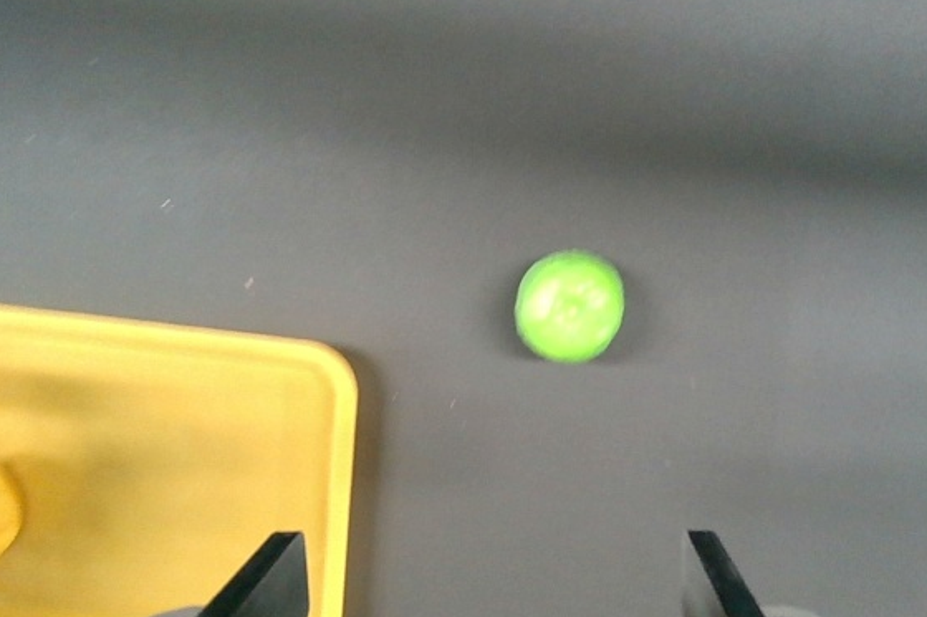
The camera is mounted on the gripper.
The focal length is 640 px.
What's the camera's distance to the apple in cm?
38.9 centimeters.
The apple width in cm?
7.0 centimeters.
